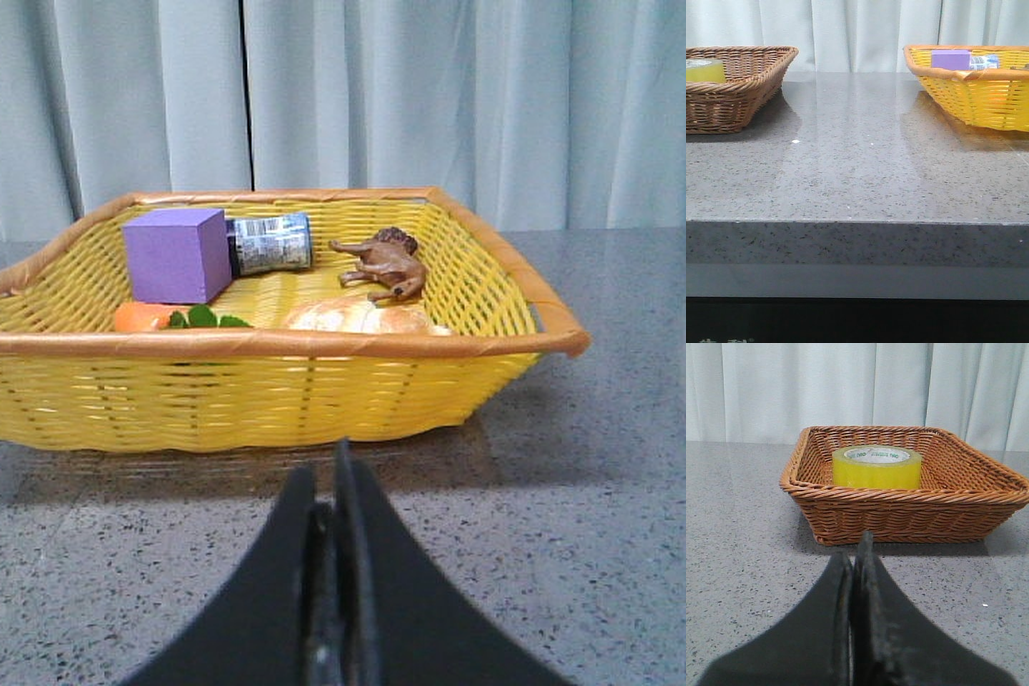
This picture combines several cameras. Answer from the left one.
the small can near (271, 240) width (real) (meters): 0.044
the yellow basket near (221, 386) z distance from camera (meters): 0.279
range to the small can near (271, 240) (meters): 0.576
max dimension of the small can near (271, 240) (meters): 0.067
